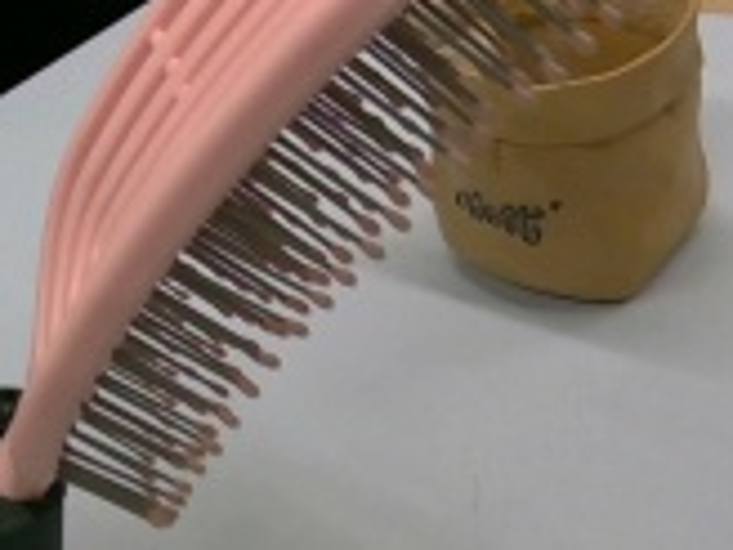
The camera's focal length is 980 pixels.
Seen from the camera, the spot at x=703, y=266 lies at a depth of 308 millimeters.
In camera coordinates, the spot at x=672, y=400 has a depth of 268 millimeters.
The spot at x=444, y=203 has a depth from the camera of 318 millimeters.
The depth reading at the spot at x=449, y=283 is 331 millimeters.
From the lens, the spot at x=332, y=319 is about 330 millimeters away.
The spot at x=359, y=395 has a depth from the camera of 298 millimeters.
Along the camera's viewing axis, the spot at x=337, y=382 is 305 millimeters out.
